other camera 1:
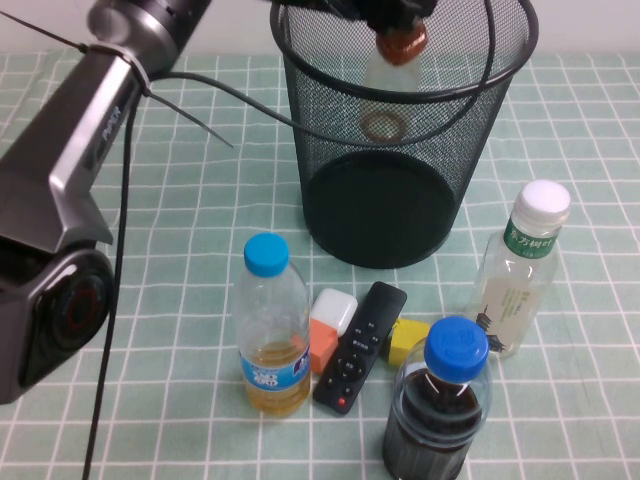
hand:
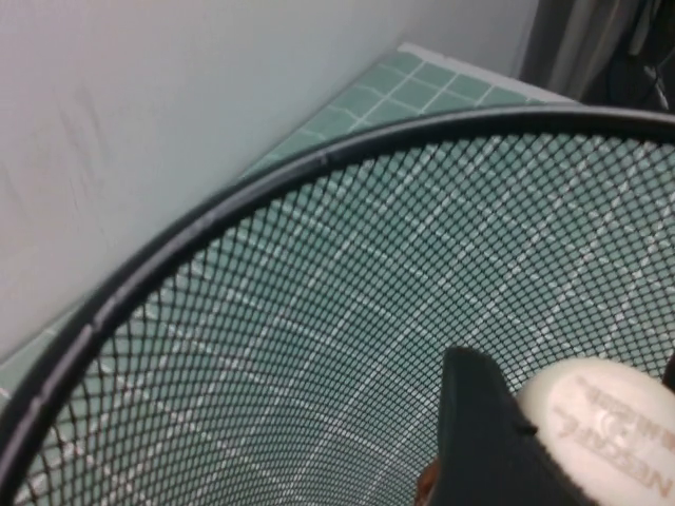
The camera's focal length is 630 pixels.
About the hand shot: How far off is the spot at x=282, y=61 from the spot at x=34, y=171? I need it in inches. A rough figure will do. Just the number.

9

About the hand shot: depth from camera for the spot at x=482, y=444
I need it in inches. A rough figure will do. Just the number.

3

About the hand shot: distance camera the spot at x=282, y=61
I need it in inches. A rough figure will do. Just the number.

20

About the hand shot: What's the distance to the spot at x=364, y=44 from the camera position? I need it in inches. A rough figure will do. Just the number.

24

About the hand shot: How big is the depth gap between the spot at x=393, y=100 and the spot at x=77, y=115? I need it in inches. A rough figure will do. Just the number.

10

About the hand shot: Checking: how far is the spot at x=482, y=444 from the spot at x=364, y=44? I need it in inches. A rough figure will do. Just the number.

23

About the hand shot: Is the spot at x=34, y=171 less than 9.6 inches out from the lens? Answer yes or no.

no

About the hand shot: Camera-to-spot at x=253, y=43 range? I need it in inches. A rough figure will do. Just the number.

18

